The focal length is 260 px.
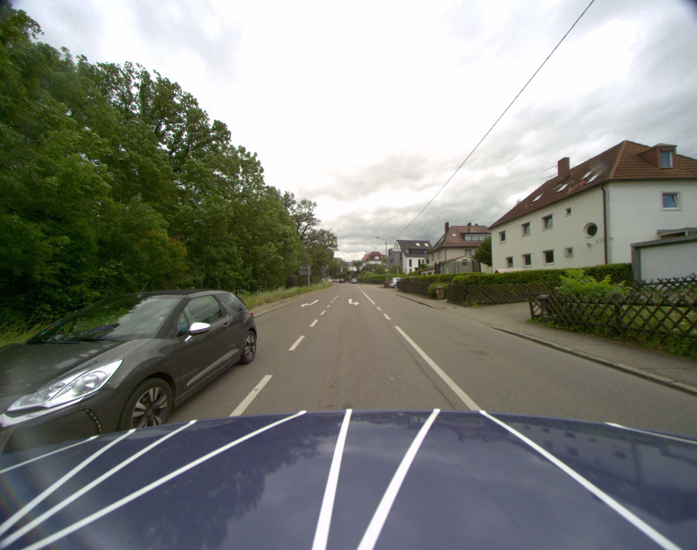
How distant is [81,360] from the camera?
2.54m

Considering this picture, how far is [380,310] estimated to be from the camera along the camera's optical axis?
13319mm

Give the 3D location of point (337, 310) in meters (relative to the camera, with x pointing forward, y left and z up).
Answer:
(13.98, 0.61, -1.92)

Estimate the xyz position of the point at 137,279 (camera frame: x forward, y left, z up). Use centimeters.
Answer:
(1283, 1039, -22)

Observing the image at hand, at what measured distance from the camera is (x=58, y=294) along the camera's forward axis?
9784 millimetres

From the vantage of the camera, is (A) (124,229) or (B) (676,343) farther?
(A) (124,229)

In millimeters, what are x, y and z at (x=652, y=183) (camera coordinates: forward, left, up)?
(15826, -18560, 5580)

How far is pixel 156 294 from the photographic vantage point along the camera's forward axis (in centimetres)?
1375

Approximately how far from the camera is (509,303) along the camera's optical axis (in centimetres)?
1311

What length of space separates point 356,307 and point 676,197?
68.7 ft

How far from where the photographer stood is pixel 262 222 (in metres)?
26.8

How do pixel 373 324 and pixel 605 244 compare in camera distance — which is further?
pixel 605 244

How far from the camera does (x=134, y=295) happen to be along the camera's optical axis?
41.5ft

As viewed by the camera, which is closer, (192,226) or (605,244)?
(605,244)

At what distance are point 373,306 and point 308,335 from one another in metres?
7.70

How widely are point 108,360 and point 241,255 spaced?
21.8 meters

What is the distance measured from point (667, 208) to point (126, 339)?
89.8ft

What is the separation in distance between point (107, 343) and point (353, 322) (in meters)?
7.38

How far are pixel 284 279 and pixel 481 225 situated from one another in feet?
121

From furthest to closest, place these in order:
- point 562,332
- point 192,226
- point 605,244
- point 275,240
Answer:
point 275,240 > point 192,226 > point 605,244 > point 562,332

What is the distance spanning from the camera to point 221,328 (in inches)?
166

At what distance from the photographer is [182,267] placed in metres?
14.1

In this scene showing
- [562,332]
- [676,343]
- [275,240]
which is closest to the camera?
[676,343]
